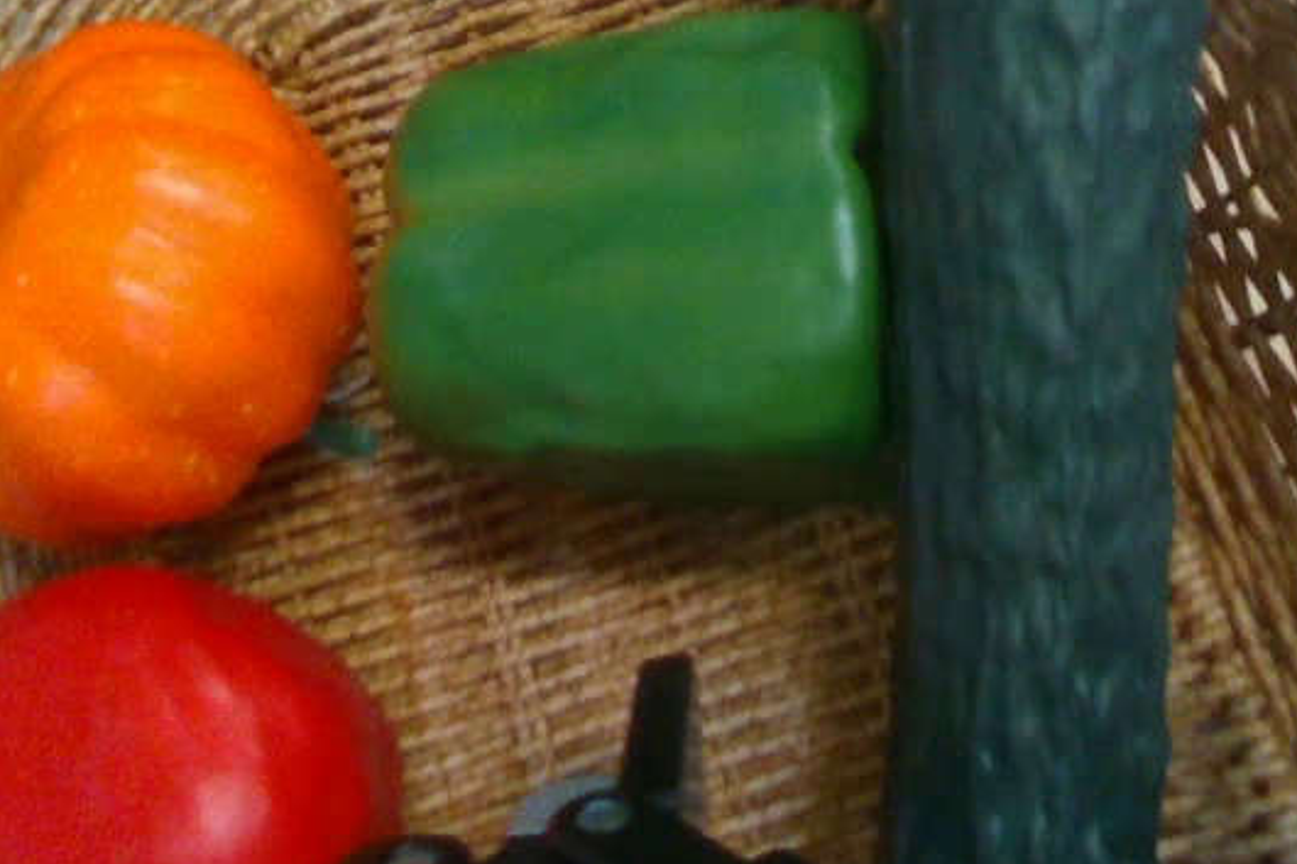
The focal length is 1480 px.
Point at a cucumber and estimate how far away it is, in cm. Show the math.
Pixel: (1036, 343)
Edge pixels: (897, 386), (1173, 399)
Apparent size = sqrt((1173 - 897)^2 + (399 - 386)^2) = 276 px
True size: about 3.3 cm
Depth = focal length * true size / apparent size = 1480 * 3.3 / 276 = 17.7 cm
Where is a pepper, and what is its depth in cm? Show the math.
Pixel: (630, 250)
Edge pixels: (620, 34), (630, 481)
Apparent size = sqrt((630 - 620)^2 + (481 - 34)^2) = 447 px
True size: about 6.3 cm
Depth = focal length * true size / apparent size = 1480 * 6.3 / 447 = 20.9 cm
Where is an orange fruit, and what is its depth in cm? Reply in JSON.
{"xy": [130, 275], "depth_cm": 20.2}
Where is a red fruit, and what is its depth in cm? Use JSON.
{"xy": [155, 811], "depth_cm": 18.7}
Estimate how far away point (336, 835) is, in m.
0.195
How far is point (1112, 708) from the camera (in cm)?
17.6
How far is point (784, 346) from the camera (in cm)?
18.9
